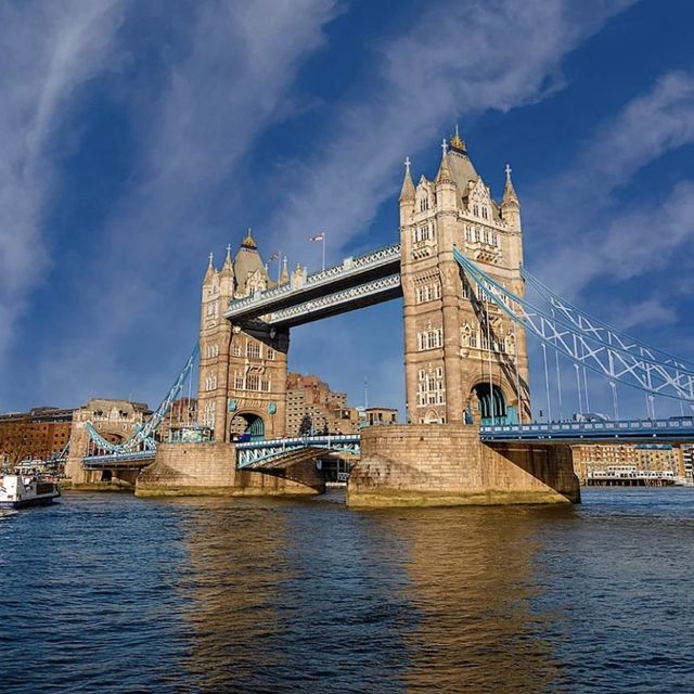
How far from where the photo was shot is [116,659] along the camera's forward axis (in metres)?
11.9

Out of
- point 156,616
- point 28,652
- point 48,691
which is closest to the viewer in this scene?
point 48,691

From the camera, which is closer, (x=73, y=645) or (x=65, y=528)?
(x=73, y=645)

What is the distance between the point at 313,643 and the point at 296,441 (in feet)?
161

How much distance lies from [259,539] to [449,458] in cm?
1838

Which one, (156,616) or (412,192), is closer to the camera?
(156,616)

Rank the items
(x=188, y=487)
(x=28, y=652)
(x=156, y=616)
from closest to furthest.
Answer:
(x=28, y=652) → (x=156, y=616) → (x=188, y=487)

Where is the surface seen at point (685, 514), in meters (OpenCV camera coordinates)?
(24.07, 11.90, 48.62)

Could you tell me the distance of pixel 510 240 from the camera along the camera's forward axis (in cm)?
5762

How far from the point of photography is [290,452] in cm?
6569

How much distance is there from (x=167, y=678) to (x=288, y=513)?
36.6 m

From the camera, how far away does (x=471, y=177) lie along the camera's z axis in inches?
2312

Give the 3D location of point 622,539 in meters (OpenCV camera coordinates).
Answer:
(12.09, 8.43, 29.98)

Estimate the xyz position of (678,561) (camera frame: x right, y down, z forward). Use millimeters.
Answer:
(11294, 7302, 23344)

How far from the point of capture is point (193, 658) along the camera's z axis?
12.0 m

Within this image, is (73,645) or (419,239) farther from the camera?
(419,239)

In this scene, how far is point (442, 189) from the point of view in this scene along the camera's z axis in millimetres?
53812

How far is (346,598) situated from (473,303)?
39647 mm

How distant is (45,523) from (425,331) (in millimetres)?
30182

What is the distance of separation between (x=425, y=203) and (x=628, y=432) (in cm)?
2521

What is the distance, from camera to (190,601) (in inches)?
664

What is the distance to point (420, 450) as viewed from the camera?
45188 mm

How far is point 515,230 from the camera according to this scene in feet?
190
